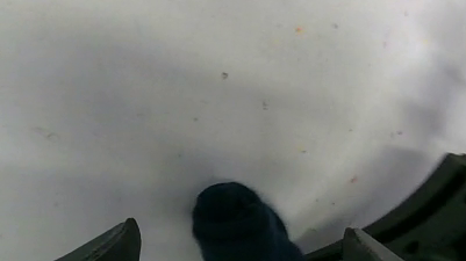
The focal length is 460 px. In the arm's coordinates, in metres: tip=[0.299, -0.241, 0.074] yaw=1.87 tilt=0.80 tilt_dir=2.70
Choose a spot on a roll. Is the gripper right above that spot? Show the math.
Roll: pixel (237, 243)
Spot straight below the gripper: (163, 182)
Error right in the picture ≈ 0.024 m
Error up in the picture ≈ -0.026 m
Picture right, in the arm's axes = (cos(yaw), sin(yaw)) = (cos(1.87), sin(1.87)) = (-0.295, 0.956)
Picture up, in the arm's axes = (-sin(yaw), cos(yaw)) = (-0.956, -0.295)
Move = error right × picture right + error up × picture up = 0.024 × (-0.295, 0.956) + (-0.026) × (-0.956, -0.295) = (0.018, 0.031) m
New position = tip + move = (0.299, -0.241) + (0.018, 0.031) = (0.317, -0.210) m
Distance to move = √(0.018² + 0.031²) = 0.036 m
Lined up (within 0.02 m)? 0.036 ≥ 0.02, so no
